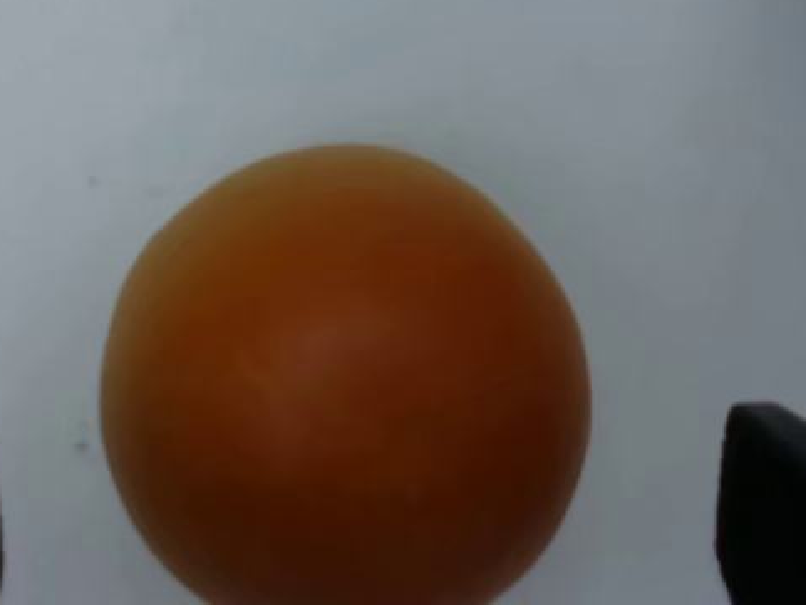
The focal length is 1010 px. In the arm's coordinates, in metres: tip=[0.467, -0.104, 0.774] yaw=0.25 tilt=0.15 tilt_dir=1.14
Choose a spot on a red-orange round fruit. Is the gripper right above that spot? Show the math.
Red-orange round fruit: at (347, 371)
Going straight down, the gripper lands at: (360, 468)
Offset right in the picture ≈ -0.002 m
Offset up in the picture ≈ 0.014 m
Picture right, in the arm's axes = (cos(yaw), sin(yaw)) = (cos(0.25), sin(0.25)) = (0.969, 0.247)
Picture up, in the arm's axes = (-sin(yaw), cos(yaw)) = (-0.247, 0.969)
Move = offset right * picture right + offset up * picture up = -0.002 * (0.969, 0.247) + 0.014 * (-0.247, 0.969) = (-0.005, 0.013) m
New position = tip + move = (0.467, -0.104) + (-0.005, 0.013) = (0.462, -0.091) m
Distance to move = sqrt((-0.005)^2 + 0.013^2) = 0.014 m
Lined up (within 0.02 m)? 0.014 < 0.02, so yes
